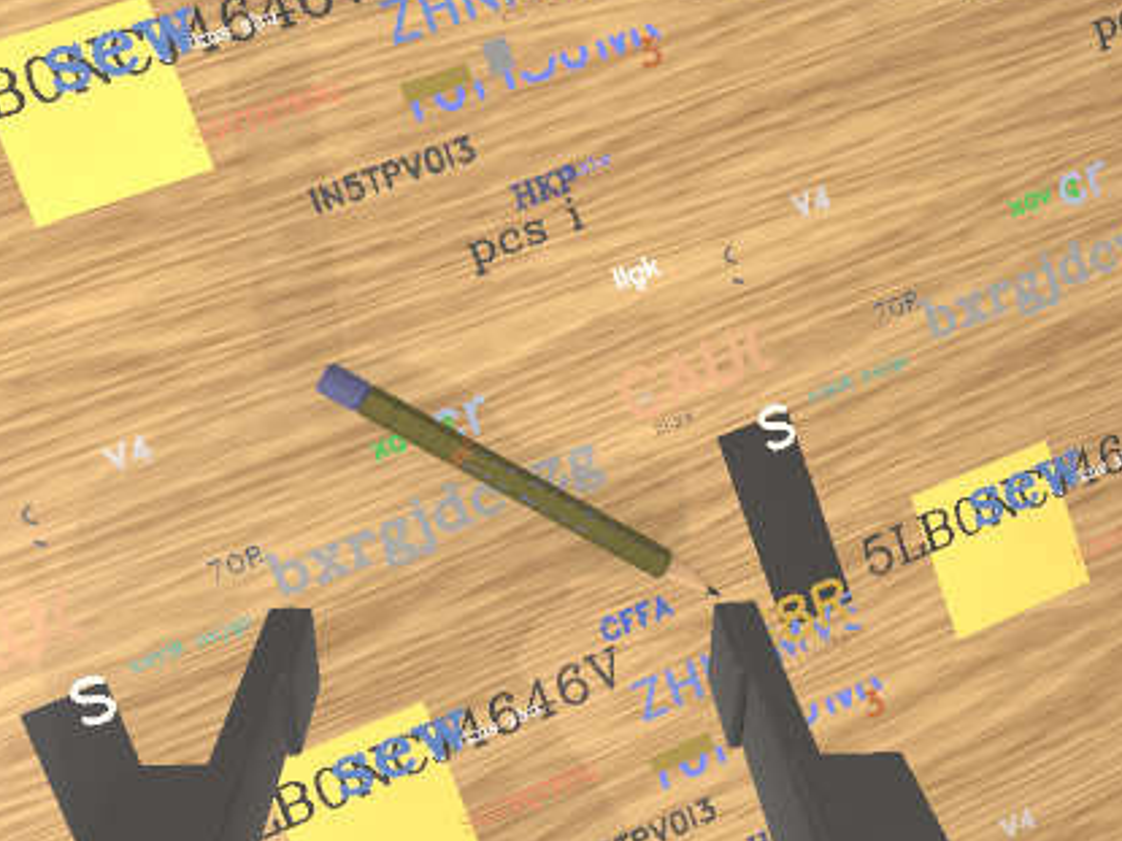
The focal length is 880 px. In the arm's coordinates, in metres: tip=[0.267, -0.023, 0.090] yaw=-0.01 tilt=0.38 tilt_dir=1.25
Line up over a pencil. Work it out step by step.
Pencil: at (506, 477)
Where the gripper would land: (485, 570)
Error right in the image: about 0.005 m
Error up in the image: about 0.024 m
Image right, in the arm's axes = (cos(yaw), sin(yaw)) = (cos(-0.01), sin(-0.01)) = (1.000, -0.010)
Image up, in the arm's axes = (-sin(yaw), cos(yaw)) = (0.010, 1.000)
Move = error right * image right + error up * image up = 0.005 * (1.000, -0.010) + 0.024 * (0.010, 1.000) = (0.005, 0.024) m
Target = tip + move = (0.267, -0.023) + (0.005, 0.024) = (0.272, 0.001) m
Length of the move = sqrt(0.005^2 + 0.024^2) = 0.025 m
Lined up before the move (within 0.02 m)? 0.025 >= 0.02, so no
